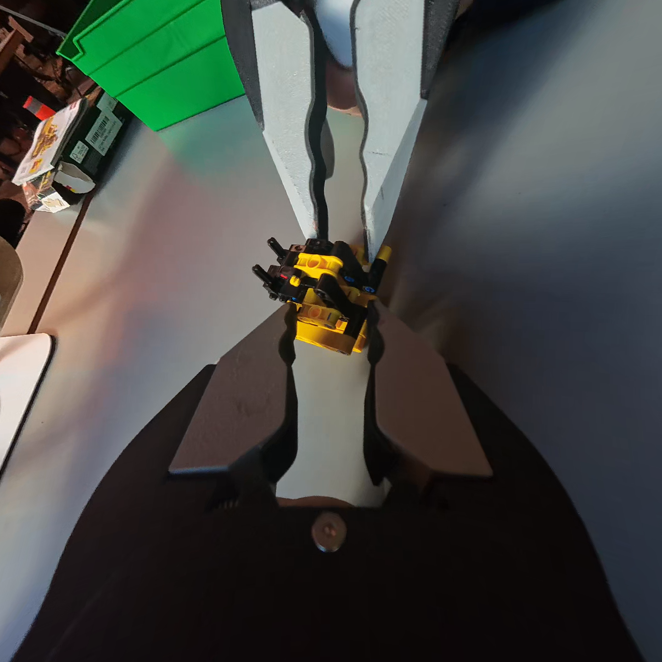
How distant is the white table located at (157, 324) from the green bin located at (157, 59)? Straight line: 28.2cm.
How far back from the lens is the white table located at (157, 324)? About 24.5cm from the camera.
Is point (595, 113) more in the foreground than point (233, 155)? yes
Compare point (638, 437) with the green bin located at (157, 59): which one is closer to the camera? I'd say point (638, 437).
